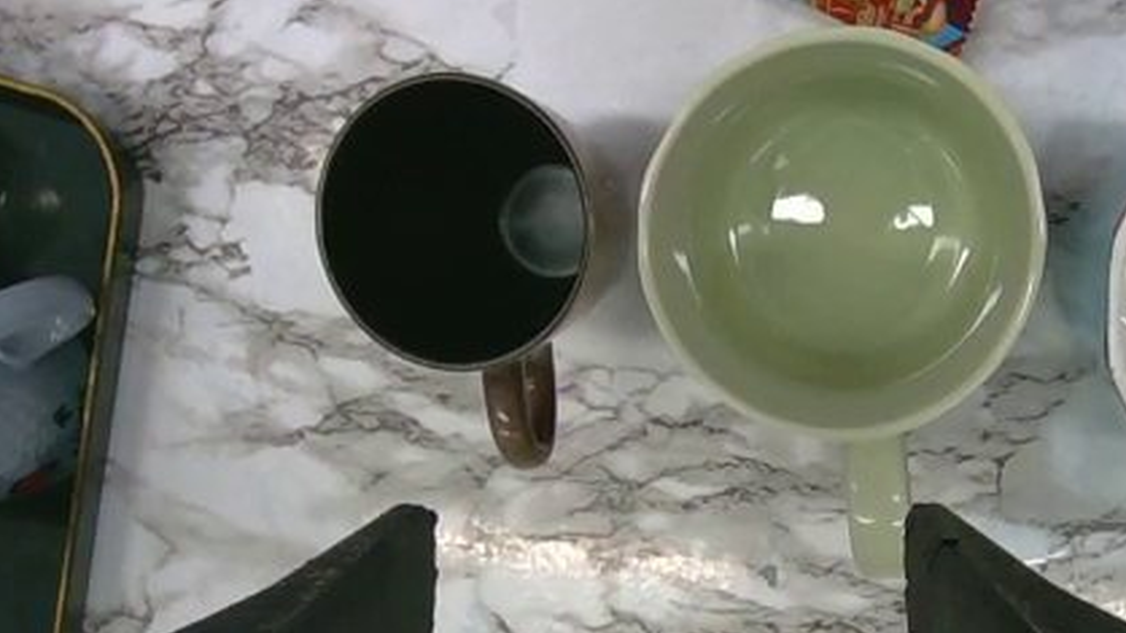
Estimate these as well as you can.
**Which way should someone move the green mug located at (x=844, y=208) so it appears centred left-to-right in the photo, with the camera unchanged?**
left

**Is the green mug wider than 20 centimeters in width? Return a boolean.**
false

